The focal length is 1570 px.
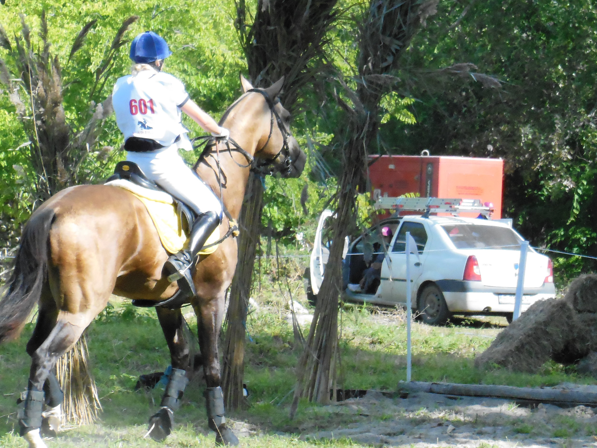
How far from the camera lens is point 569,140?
3932 centimetres

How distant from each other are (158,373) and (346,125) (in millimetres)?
2901

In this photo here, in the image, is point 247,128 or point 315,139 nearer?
point 247,128

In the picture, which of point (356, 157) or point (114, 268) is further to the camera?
point (356, 157)

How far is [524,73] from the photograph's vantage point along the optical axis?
36230mm

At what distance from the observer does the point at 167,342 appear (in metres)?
12.4

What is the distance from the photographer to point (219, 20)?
29.3 metres

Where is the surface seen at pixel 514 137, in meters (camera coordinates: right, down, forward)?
(5.48, -2.19, 39.78)

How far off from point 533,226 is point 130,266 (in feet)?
115

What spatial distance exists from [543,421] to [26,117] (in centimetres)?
476

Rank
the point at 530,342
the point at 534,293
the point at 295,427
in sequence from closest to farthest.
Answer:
the point at 295,427
the point at 530,342
the point at 534,293

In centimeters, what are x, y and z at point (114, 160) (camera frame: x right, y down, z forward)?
(-293, -101, 2489)

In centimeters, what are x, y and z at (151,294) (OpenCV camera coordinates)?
(-104, 50, 1110)

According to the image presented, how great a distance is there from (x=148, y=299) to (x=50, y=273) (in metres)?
1.57

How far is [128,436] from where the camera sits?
11393 mm

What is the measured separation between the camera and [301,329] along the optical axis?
19.1 m

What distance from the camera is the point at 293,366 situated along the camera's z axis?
1703 centimetres

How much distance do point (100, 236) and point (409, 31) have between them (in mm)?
4706

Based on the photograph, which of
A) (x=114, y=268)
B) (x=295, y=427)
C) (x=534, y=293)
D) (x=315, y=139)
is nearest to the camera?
(x=114, y=268)

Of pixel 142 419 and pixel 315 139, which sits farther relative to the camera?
pixel 315 139

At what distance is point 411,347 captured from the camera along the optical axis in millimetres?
17796

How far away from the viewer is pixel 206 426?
12.3 metres

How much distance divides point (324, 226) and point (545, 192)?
27707mm
